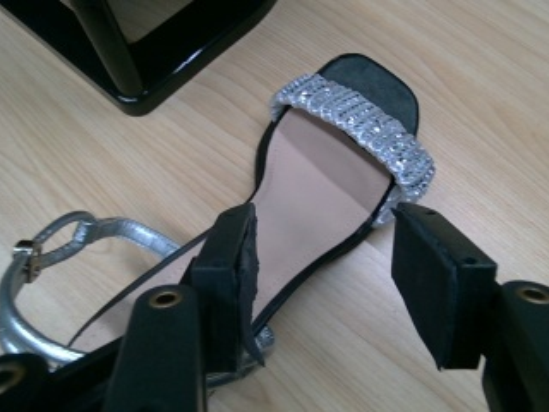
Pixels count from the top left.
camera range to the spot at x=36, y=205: 9 inches
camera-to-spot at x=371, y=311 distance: 8 inches
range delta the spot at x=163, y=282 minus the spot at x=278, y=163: -2 inches
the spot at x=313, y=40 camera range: 11 inches
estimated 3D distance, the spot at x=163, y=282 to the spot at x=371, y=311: 4 inches
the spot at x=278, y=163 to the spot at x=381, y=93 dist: 3 inches
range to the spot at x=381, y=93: 9 inches
